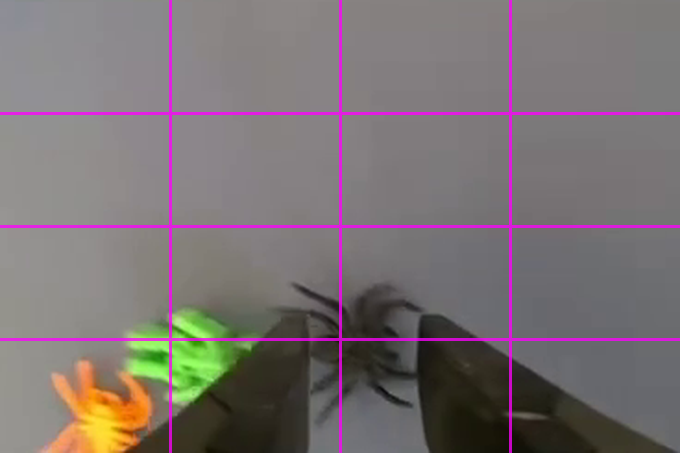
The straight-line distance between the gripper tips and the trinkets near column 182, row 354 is 0.044 m.
